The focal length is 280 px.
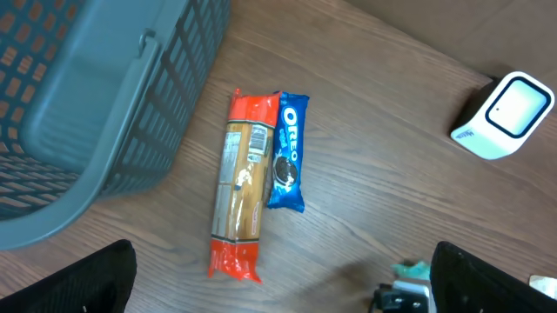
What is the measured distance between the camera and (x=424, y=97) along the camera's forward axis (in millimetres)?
522

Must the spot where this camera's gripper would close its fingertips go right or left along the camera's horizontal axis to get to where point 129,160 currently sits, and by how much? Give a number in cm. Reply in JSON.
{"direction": "left", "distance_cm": 14.1}

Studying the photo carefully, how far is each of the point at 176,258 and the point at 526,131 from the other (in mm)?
592

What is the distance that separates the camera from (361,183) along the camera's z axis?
1.598 ft

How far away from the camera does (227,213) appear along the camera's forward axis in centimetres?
41.2

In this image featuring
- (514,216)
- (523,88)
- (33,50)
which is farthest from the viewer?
(514,216)

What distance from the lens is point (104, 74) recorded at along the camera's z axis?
467 millimetres

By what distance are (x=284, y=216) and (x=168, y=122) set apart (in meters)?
0.24

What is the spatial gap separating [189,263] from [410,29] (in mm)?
572

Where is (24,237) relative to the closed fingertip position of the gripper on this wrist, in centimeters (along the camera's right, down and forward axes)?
(-16.6, 1.9, 8.8)

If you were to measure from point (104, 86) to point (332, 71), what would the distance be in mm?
390

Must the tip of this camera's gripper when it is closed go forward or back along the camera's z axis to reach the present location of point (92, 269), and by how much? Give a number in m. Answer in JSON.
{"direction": "back", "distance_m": 0.023}

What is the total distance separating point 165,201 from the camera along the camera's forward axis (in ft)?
1.50

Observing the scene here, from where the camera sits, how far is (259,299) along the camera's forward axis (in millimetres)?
446

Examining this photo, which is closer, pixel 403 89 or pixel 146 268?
pixel 146 268

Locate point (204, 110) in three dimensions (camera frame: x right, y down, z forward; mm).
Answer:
(-129, -80, 485)

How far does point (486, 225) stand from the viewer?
19.39 inches

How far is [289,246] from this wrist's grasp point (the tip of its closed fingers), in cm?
38.4

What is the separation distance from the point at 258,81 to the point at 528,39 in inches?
17.15

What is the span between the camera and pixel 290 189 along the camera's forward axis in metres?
0.44

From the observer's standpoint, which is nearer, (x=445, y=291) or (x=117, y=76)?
(x=445, y=291)

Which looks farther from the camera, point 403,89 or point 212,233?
point 403,89

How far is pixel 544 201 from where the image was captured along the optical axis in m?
0.51

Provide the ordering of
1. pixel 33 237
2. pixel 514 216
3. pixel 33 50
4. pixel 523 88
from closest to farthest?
1. pixel 33 237
2. pixel 33 50
3. pixel 523 88
4. pixel 514 216

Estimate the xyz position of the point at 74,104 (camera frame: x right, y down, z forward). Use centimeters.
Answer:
(-33.3, -8.5, 45.4)

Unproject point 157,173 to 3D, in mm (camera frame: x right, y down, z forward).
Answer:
(-163, 22, 375)

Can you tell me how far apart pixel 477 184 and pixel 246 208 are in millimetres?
413
